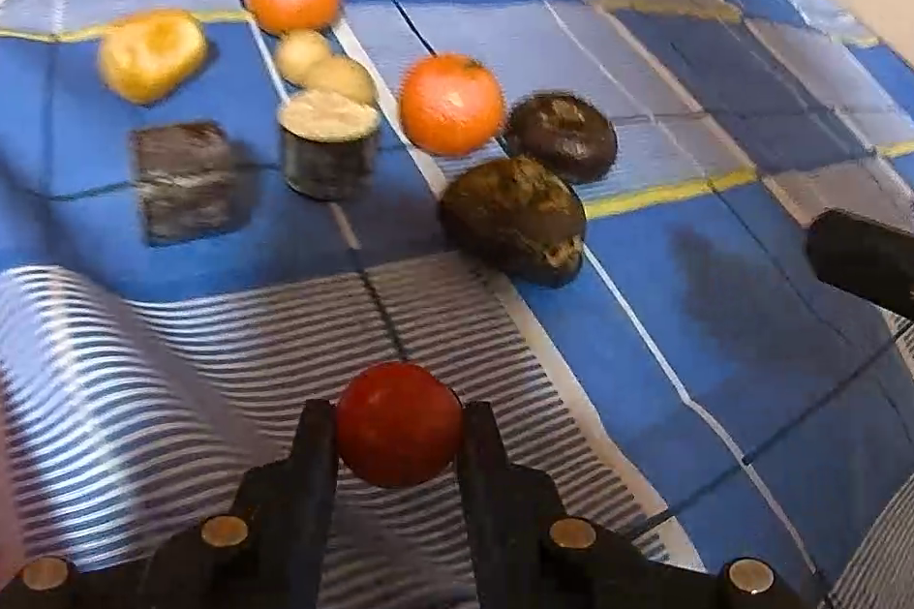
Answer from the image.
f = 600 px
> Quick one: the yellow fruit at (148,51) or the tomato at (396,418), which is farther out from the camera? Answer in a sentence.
That would be the yellow fruit.
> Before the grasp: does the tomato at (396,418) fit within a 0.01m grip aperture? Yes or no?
no
